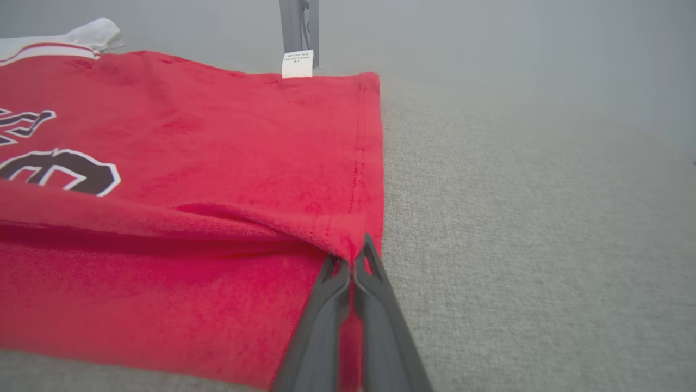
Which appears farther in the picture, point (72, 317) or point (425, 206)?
point (425, 206)

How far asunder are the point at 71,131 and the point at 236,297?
0.157 m

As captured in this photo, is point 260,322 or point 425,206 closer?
point 260,322

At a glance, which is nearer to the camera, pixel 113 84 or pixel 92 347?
pixel 92 347

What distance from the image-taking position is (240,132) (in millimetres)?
171

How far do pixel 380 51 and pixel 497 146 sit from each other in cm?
43.9

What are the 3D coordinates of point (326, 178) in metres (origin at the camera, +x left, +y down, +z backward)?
(0.012, -0.022, -0.150)

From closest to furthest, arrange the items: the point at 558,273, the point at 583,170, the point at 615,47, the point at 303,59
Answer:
the point at 558,273
the point at 583,170
the point at 303,59
the point at 615,47

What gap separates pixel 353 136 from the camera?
0.175m

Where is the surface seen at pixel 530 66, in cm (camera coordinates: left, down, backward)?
(-35.6, -29.5, -51.2)

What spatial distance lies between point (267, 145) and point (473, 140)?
150 millimetres

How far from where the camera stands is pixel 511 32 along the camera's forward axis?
0.477 m

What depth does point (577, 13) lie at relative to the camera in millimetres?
437

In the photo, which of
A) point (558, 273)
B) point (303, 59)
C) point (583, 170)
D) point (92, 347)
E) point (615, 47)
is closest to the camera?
point (92, 347)

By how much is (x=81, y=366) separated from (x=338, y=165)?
0.138 meters

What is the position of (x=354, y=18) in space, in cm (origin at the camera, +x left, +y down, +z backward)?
(-1.1, -37.4, -49.9)

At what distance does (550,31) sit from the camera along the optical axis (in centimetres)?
46.5

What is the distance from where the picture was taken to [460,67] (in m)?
0.535

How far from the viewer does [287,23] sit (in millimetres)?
515

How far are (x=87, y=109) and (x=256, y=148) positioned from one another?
12.1 centimetres

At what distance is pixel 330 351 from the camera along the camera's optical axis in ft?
0.198

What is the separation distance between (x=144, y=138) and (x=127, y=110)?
0.037 m

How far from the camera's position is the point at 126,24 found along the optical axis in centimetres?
53.9
